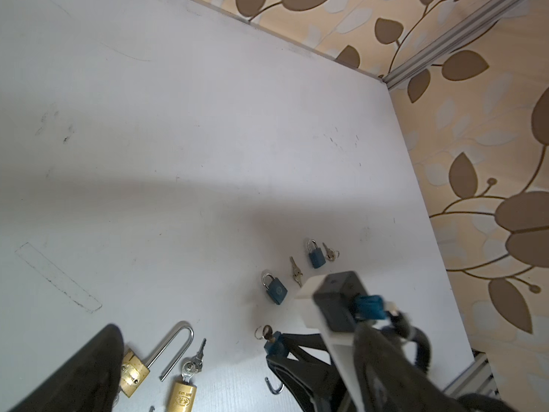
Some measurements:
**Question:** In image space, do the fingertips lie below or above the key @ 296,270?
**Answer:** below

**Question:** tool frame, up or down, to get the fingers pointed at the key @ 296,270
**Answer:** down

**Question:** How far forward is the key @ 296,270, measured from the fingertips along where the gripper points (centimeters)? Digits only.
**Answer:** 23.4

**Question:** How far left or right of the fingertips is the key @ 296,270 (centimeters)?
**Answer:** 9.0 to the right

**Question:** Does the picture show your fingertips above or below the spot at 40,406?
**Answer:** above

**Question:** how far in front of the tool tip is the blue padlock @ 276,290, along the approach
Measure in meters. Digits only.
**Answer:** 0.193

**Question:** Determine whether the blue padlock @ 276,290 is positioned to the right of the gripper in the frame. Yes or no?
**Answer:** yes

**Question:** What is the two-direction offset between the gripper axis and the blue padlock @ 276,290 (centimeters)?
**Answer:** 5.3 to the right / 17.6 down

